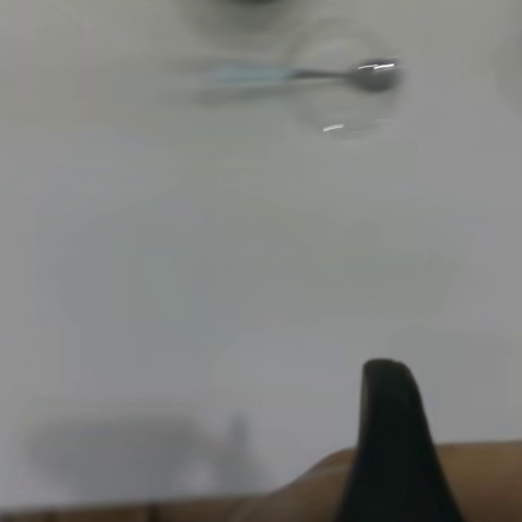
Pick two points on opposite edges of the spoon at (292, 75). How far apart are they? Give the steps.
Actual size ≈ 14.0 cm
Edges: (212, 75), (399, 75)
Size in pixels = 399 - 212 = 187 px
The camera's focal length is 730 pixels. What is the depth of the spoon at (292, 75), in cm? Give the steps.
Depth = focal length · actual size / size in pixels = 730 · 14.0 / 187 = 54.7 cm
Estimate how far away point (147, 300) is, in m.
0.488
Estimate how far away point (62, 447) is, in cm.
46.1
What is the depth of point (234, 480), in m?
0.470
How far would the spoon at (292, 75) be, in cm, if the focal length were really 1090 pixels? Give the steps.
Depth = focal length · actual size / size in pixels = 1090 · 14.0 / 187 = 81.6 cm
